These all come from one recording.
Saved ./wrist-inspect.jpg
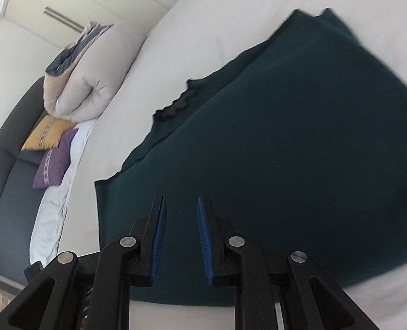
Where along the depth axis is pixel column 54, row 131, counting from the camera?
119.8 centimeters
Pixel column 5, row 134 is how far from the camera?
114.0 centimeters
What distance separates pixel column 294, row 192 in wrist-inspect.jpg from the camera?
15.2 centimeters
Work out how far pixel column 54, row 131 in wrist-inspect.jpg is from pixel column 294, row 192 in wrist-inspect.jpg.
156.3 centimeters
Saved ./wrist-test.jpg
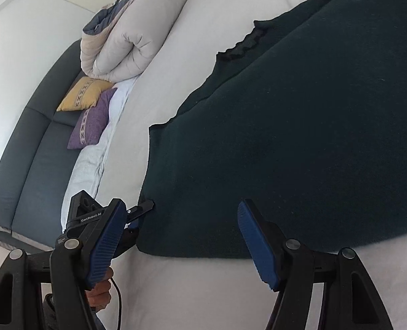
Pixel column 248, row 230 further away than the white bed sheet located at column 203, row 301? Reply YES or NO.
NO
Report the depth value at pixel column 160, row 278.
31.2 centimeters
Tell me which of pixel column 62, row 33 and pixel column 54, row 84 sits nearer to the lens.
pixel column 54, row 84
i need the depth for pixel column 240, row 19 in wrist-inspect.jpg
37.3 centimeters
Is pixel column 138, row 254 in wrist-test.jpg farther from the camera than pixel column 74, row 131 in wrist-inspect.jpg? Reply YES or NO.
NO
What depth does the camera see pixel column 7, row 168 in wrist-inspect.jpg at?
110.5 centimeters
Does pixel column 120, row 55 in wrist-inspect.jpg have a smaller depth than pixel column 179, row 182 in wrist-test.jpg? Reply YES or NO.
NO
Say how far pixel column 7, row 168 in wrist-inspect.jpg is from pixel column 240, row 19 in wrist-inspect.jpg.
184.4 centimeters
